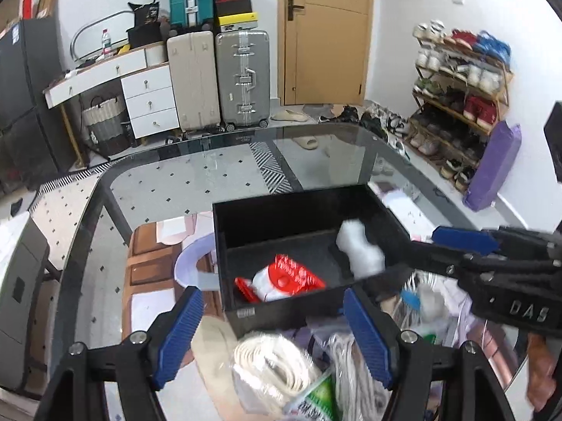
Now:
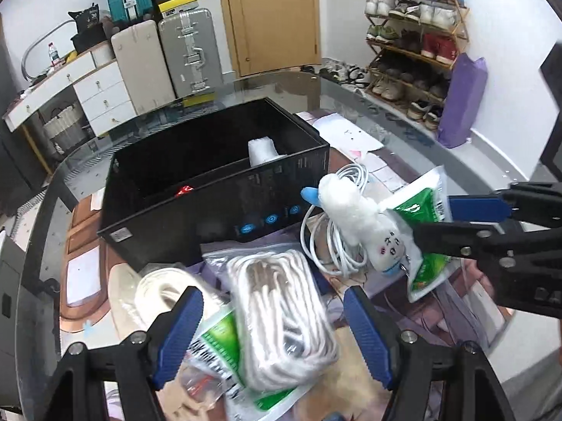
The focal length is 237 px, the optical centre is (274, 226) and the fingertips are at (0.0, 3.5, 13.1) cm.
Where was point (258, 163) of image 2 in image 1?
[354, 253]
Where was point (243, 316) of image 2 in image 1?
[348, 385]
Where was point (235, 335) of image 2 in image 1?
[332, 395]
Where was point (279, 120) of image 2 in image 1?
[373, 208]
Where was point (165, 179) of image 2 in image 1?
[252, 237]
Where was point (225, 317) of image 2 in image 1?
[324, 381]
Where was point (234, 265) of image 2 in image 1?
[339, 344]
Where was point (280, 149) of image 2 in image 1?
[369, 234]
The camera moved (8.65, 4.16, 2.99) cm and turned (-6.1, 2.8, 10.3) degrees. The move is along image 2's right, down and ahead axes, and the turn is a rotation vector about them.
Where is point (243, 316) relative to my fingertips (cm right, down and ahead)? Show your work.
Same point in image 1: (348, 385)
Lens distortion: too large to triangulate
Depth by eye ≈ 12.8 cm
Right of the camera ≈ -1.7 cm
Down from the camera ≈ 5.2 cm
Offset = (right, down, depth) − fingertips = (-1.7, 5.2, 12.8) − (0.0, 3.5, 13.1) = (-1.7, 1.7, -0.3) cm
Between the fingers? maybe
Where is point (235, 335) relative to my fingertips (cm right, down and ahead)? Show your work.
Same point in image 1: (332, 395)
Lens distortion: too large to triangulate
Depth by eye ≈ 13.5 cm
Right of the camera ≈ -2.4 cm
Down from the camera ≈ 6.8 cm
Offset = (right, down, depth) − fingertips = (-2.4, 6.8, 13.5) − (0.0, 3.5, 13.1) = (-2.4, 3.3, 0.4) cm
Between the fingers? no
